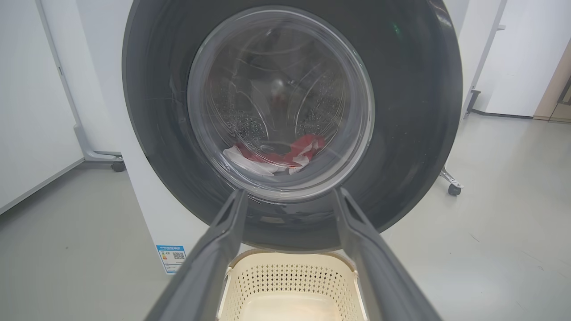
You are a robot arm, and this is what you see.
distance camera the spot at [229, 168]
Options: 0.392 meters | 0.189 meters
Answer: 0.392 meters
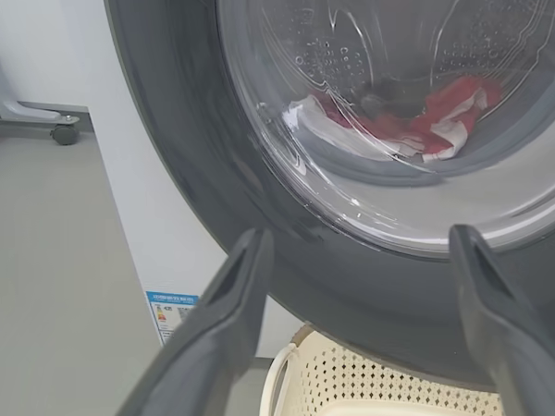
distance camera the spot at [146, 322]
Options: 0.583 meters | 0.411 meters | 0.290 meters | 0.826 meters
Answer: 0.583 meters
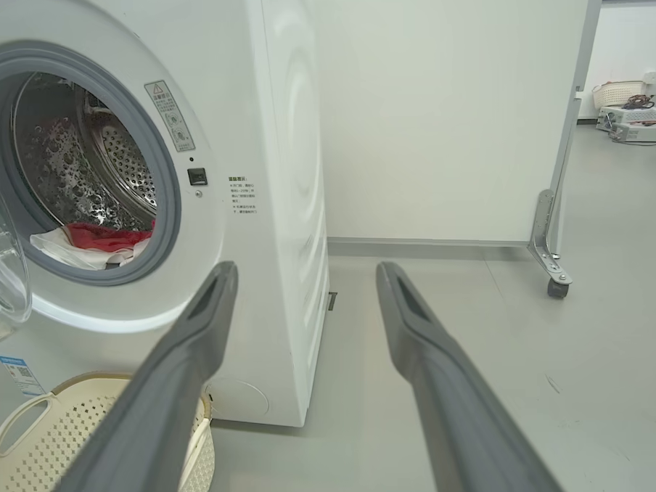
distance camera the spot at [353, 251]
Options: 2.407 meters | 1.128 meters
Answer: 1.128 meters
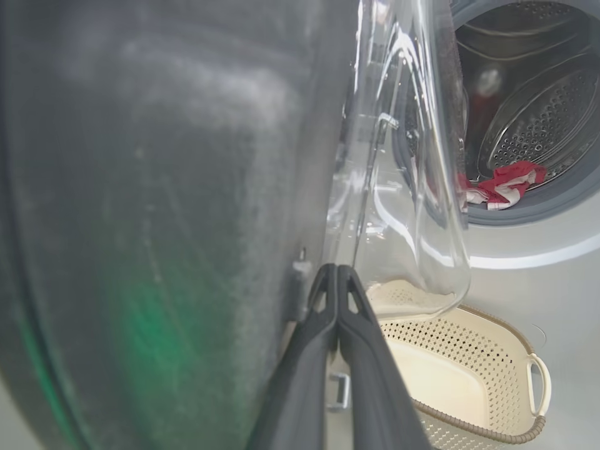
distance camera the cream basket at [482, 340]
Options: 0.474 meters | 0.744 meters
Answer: 0.474 meters
